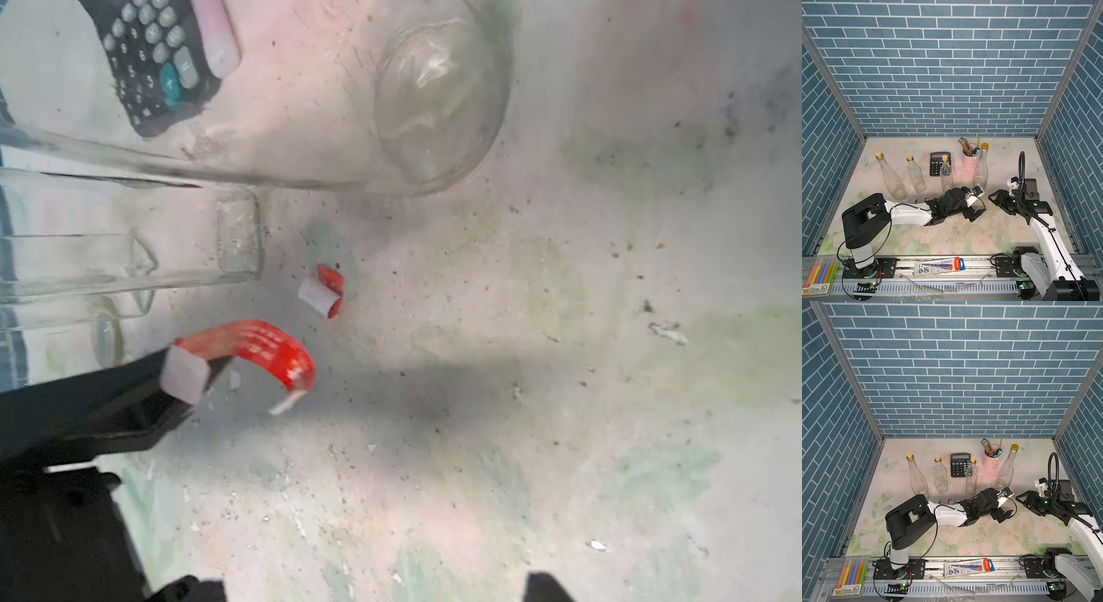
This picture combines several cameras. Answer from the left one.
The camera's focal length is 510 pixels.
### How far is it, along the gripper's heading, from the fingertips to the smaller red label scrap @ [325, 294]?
approx. 18.4 cm

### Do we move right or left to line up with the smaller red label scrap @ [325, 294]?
left

